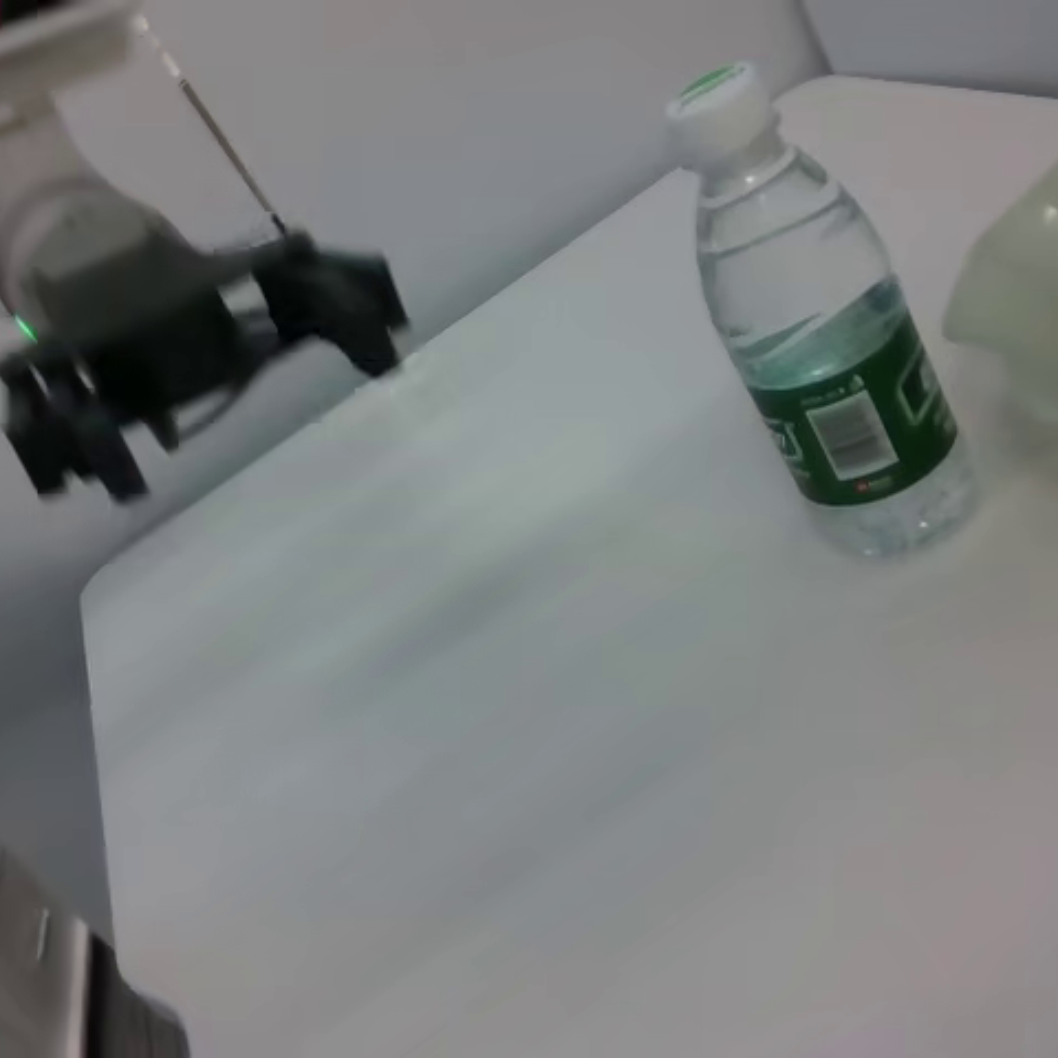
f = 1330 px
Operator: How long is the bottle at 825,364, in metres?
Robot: Around 0.179 m.
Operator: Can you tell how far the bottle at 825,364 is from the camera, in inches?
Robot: Around 17.3 in.
